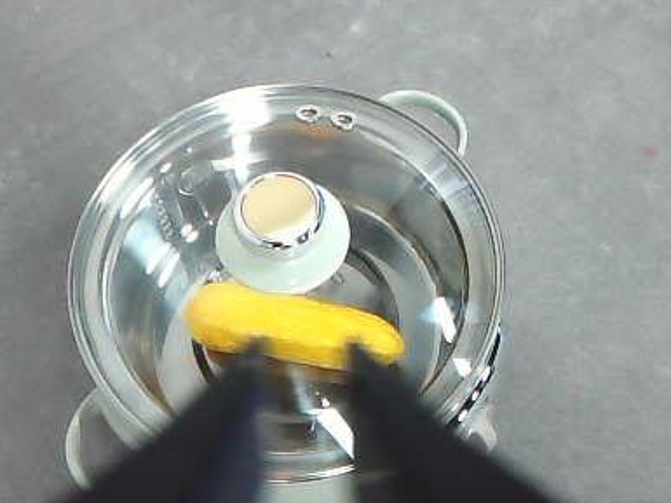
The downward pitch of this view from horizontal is 63°.
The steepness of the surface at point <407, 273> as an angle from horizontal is 40°.
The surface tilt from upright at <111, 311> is 48°.
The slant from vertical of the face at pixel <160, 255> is 35°.
